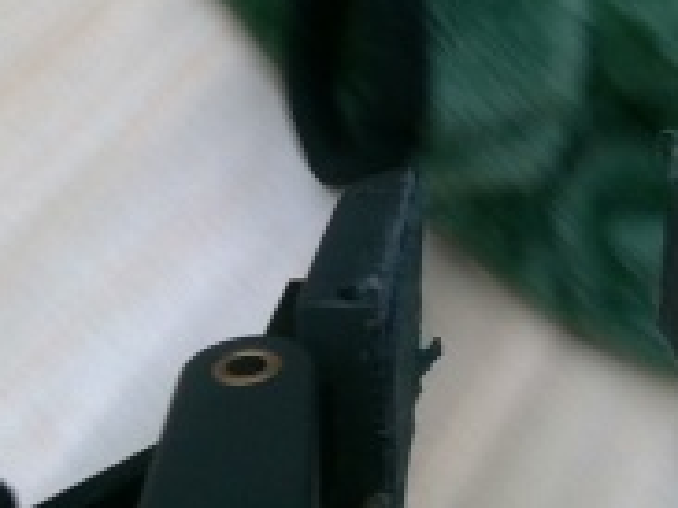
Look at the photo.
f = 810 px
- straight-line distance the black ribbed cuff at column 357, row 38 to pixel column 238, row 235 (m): 0.05
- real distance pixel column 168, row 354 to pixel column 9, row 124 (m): 0.07
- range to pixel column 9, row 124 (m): 0.19
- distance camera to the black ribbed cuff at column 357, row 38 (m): 0.16
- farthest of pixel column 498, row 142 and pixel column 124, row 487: pixel column 498, row 142
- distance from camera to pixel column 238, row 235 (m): 0.18
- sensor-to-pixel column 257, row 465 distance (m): 0.06
